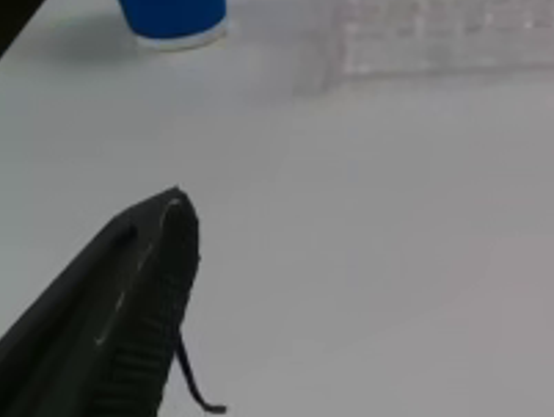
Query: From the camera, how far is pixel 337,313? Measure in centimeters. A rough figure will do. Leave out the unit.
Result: 35
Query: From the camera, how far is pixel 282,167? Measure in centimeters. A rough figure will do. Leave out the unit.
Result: 44
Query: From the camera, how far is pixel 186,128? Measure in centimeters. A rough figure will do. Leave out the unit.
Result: 48
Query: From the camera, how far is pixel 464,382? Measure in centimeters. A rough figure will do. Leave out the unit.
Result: 31
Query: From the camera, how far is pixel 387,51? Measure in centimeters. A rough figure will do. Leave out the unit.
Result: 48
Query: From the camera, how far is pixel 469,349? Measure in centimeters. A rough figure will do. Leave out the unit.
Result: 32
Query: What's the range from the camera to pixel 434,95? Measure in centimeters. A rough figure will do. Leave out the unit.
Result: 47
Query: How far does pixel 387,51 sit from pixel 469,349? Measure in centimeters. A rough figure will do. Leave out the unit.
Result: 21
